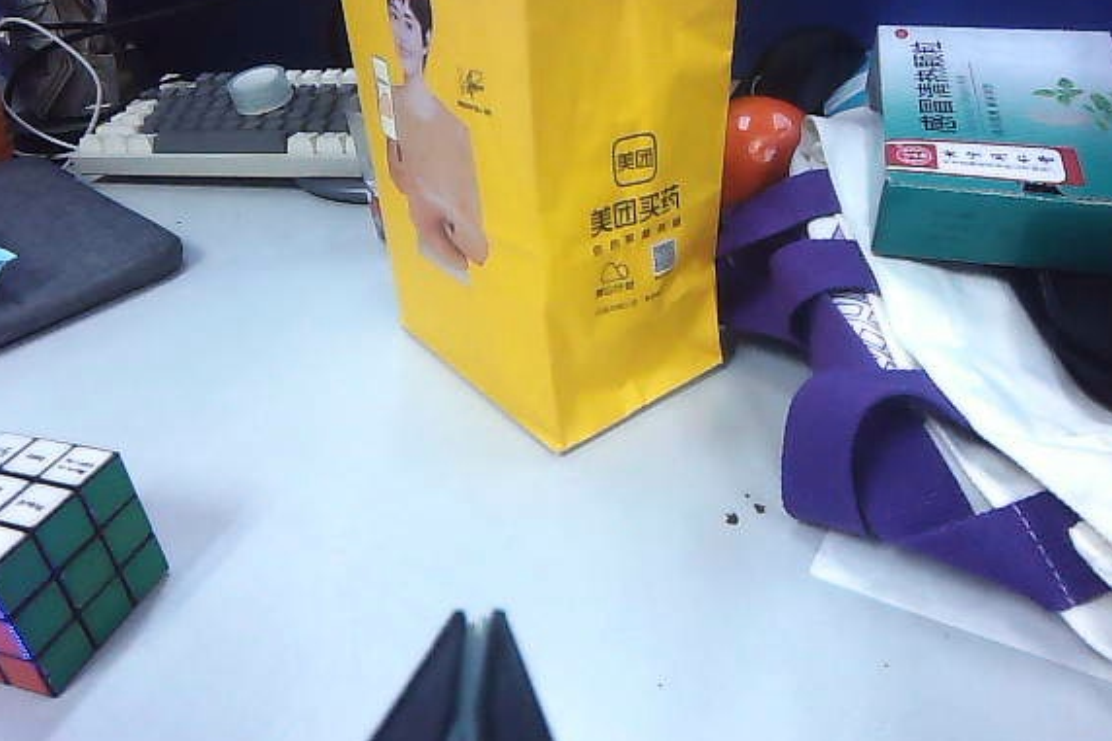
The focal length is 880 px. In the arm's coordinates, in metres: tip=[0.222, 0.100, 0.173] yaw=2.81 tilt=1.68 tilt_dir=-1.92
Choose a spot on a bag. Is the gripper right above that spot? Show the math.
Bag: pixel (539, 113)
Where the gripper would land: below the image
Gap right in the image ~ -0.002 m
Gap up in the image ~ 0.230 m
Image right, in the arm's axes = (cos(yaw), sin(yaw)) = (cos(2.81), sin(2.81)) = (-0.946, 0.326)
Image up, in the arm's axes = (-sin(yaw), cos(yaw)) = (-0.326, -0.946)
Move = gap right * image right + gap up * image up = -0.002 * (-0.946, 0.326) + 0.230 * (-0.326, -0.946) = (-0.073, -0.218) m
Target = tip + move = (0.222, 0.100) + (-0.073, -0.218) = (0.149, -0.118) m
Distance to move = sqrt((-0.073)**2 + (-0.218)**2) = 0.230 m
Lined up (within 0.02 m)? 0.230 >= 0.02, so no
